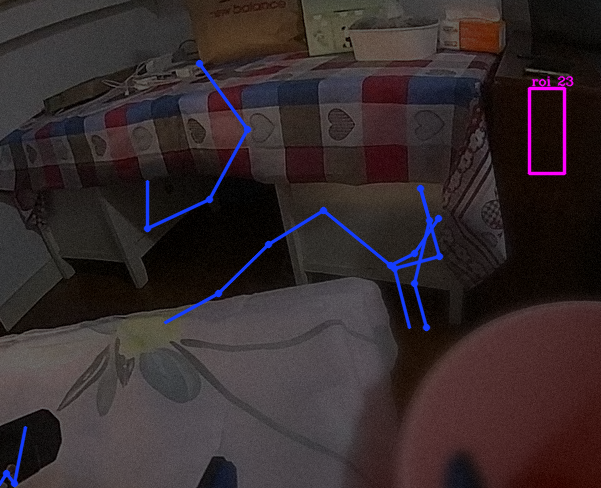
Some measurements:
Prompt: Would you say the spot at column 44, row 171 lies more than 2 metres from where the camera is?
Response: nope

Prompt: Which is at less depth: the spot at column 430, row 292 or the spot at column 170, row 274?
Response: spot at column 430, row 292

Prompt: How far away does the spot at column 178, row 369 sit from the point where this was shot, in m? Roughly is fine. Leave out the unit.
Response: 0.30

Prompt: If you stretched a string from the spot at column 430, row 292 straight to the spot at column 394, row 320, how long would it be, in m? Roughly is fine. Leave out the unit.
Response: 0.12

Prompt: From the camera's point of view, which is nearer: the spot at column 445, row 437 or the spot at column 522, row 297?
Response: spot at column 445, row 437

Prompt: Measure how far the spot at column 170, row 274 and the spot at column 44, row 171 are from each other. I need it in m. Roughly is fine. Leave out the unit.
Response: 0.49

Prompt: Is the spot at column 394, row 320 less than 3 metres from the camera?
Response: yep

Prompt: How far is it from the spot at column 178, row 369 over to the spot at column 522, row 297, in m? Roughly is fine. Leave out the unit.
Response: 0.69

